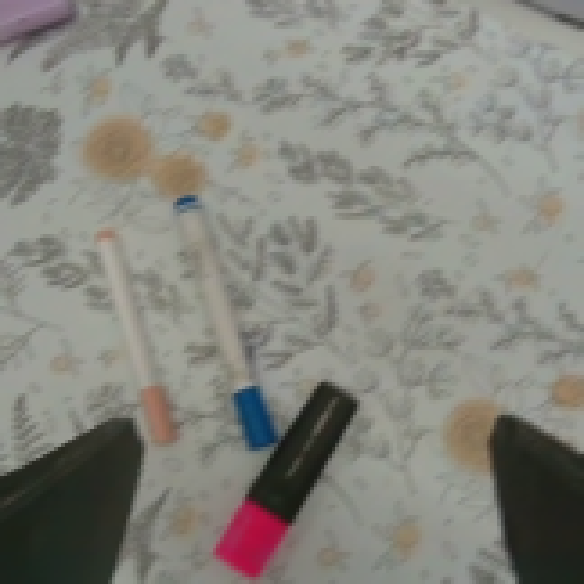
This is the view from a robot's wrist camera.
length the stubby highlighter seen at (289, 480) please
4.1 inches.
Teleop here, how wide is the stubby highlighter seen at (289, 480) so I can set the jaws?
1.0 inches.
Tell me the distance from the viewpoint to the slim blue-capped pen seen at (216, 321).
13.9 inches.
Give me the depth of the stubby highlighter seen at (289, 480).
13.1 inches.
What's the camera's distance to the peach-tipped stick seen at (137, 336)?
13.9 inches.
